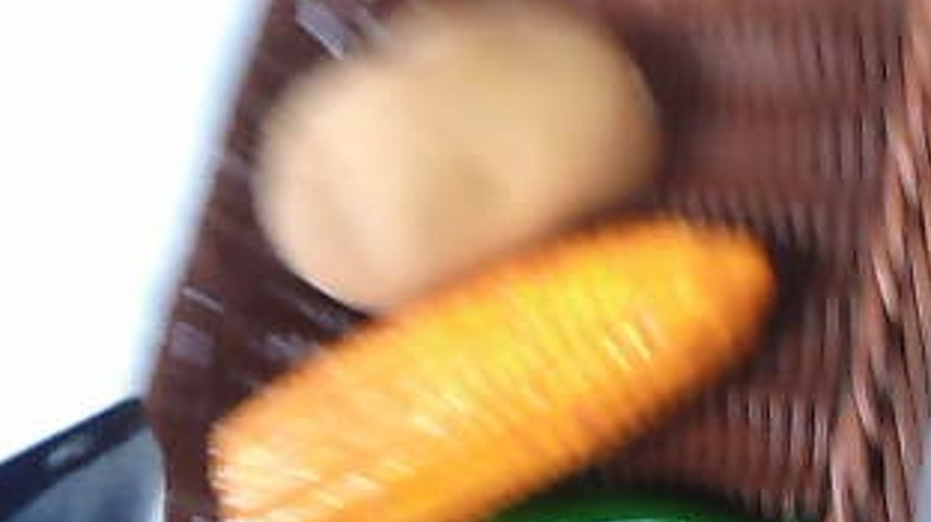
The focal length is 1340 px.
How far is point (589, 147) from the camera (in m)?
0.29
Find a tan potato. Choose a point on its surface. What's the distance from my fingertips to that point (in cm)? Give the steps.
Where the fingertips would meet: pixel (628, 434), depth ~ 13.4 cm
Tan potato: pixel (461, 144), depth ~ 28.7 cm
Ahead = object depth - fingertip depth = 28.7 - 13.4 = 15.3 cm
Right of the fingertips ~ -3.6 cm
Down from the fingertips ~ -3.2 cm
Distance = sqrt(ahead**2 + right**2 + down**2) = sqrt(15.3**2 + (-3.6)**2 + (-3.2)**2) = 16.0 cm
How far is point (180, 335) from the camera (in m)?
0.33
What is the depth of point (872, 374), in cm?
23.2
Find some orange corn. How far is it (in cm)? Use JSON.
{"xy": [493, 392], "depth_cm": 28.2}
